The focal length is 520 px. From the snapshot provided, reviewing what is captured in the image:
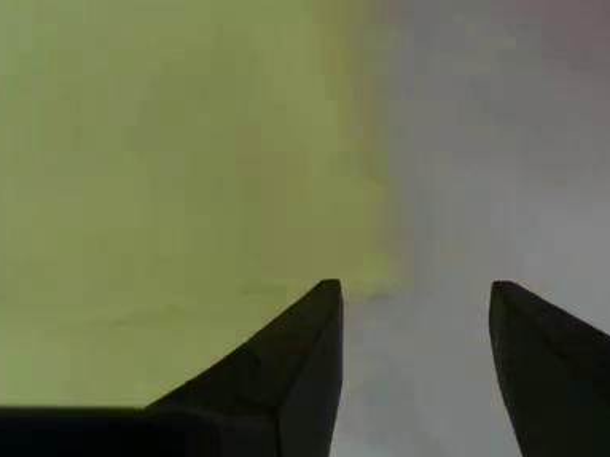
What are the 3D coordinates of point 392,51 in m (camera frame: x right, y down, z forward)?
(0.030, -0.060, 0.171)

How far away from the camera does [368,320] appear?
0.18 m

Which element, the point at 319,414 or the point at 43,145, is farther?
the point at 43,145

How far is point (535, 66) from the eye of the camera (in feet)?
0.59

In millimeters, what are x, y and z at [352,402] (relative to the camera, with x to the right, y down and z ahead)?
(17, 60, 181)

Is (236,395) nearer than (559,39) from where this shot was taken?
Yes

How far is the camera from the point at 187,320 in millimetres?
165

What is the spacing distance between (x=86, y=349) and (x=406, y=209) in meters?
0.11

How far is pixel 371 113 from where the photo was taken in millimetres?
170

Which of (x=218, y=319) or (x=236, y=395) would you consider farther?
(x=218, y=319)

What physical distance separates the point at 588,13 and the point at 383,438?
17.5cm

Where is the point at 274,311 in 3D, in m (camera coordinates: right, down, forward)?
(-0.009, 0.026, 0.169)

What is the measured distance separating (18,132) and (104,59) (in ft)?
0.10

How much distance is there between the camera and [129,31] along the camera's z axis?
155mm

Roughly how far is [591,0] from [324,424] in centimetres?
18.5

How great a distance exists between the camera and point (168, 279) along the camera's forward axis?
0.534ft

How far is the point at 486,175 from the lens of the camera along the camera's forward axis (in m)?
0.18

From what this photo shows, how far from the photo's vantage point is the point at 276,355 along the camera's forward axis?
0.07m

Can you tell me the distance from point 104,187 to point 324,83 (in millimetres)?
73

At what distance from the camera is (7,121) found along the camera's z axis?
5.97 inches

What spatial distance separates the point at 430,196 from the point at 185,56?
0.302ft
